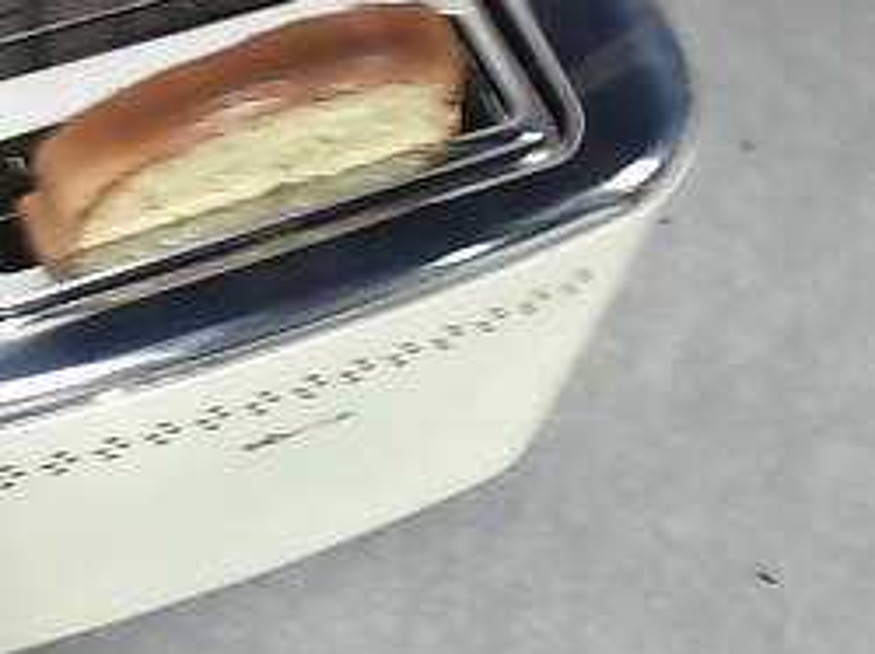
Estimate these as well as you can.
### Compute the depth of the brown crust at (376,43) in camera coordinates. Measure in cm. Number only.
36.0

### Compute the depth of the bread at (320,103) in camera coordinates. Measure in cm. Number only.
35.7

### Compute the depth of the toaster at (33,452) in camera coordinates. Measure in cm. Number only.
37.4

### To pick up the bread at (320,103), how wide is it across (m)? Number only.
0.037

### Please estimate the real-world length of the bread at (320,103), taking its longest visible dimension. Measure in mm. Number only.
107

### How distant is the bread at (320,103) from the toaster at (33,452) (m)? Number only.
0.104

